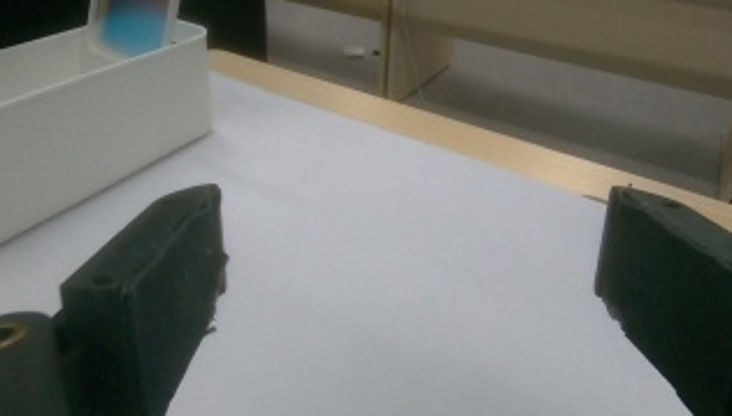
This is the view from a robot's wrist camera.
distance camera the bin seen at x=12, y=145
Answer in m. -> 0.314 m from the camera.
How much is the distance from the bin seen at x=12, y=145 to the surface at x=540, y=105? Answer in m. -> About 2.054 m.
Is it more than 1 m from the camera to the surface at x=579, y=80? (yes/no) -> Yes
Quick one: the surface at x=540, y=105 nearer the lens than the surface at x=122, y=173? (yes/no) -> No
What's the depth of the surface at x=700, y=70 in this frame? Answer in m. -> The depth is 1.418 m.
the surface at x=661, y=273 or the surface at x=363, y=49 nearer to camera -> Pretty sure it's the surface at x=661, y=273.
